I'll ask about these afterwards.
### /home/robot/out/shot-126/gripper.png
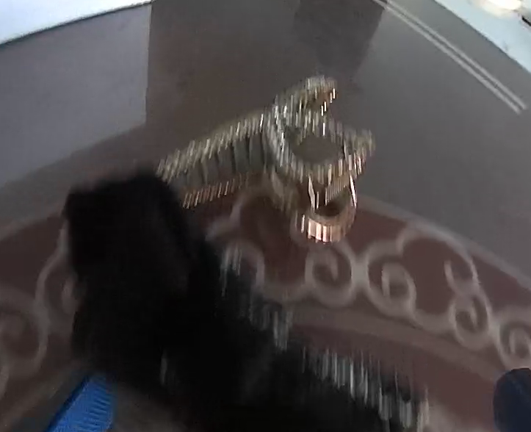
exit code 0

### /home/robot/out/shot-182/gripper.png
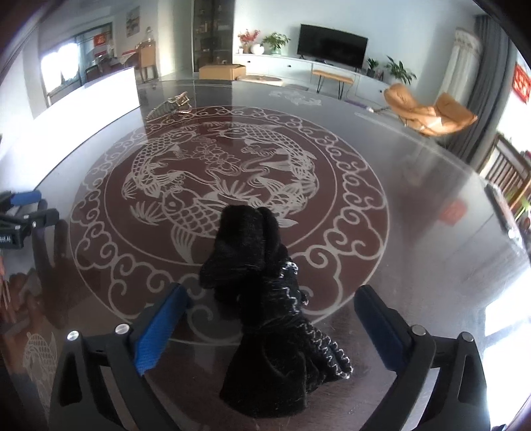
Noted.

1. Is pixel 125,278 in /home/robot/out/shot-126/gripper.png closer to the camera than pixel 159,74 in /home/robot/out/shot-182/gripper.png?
Yes
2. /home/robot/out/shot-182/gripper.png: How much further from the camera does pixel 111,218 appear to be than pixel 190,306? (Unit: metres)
0.033 metres
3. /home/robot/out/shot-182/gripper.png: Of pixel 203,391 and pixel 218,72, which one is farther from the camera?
Pixel 218,72
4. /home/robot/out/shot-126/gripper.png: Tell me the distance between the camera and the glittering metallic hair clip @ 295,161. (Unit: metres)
0.141 metres
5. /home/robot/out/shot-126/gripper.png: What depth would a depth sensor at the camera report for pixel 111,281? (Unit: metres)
0.095 metres
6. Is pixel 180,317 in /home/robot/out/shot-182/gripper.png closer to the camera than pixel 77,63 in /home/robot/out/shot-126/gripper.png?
Yes
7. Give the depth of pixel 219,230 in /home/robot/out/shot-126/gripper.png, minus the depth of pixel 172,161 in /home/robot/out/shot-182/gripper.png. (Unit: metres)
-0.041 metres
